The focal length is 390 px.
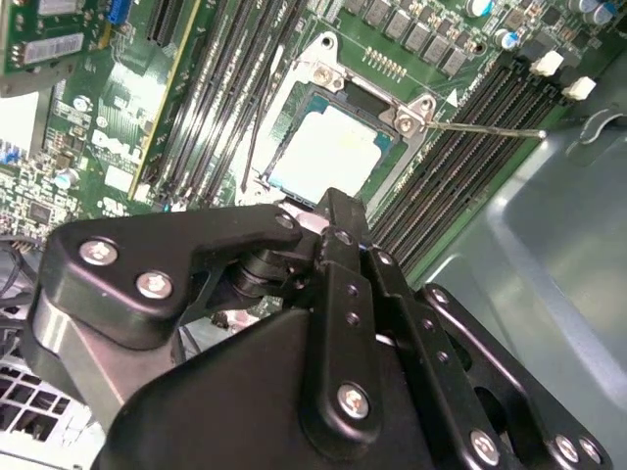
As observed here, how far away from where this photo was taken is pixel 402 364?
0.297ft

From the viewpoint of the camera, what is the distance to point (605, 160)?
0.167 metres

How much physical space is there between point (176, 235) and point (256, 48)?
125 mm

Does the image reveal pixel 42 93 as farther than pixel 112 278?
Yes

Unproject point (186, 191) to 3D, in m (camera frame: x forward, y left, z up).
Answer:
(0.213, 0.069, 0.022)

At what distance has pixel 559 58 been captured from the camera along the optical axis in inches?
6.39

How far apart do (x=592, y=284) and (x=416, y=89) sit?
11.4 centimetres

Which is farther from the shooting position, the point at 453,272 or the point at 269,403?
the point at 453,272

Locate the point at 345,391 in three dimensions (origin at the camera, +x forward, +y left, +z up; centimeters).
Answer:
(6.6, -0.6, -2.7)

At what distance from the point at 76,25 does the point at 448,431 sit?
17.8 cm

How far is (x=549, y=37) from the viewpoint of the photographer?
17.1 cm

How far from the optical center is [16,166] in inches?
8.40

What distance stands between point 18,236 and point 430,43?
0.843ft

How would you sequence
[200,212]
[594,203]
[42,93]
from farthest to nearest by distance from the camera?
[42,93] → [594,203] → [200,212]

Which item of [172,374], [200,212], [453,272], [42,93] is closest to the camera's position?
[172,374]

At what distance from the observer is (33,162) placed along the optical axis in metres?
0.212

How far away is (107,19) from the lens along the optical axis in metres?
0.165

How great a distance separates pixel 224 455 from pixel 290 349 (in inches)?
1.06

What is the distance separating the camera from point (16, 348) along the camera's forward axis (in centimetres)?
25.4

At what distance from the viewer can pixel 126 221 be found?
0.083 metres

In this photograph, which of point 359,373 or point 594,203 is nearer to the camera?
point 359,373

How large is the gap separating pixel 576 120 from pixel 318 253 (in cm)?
15.7

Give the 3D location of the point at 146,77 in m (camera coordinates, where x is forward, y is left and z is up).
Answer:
(0.188, 0.081, 0.075)
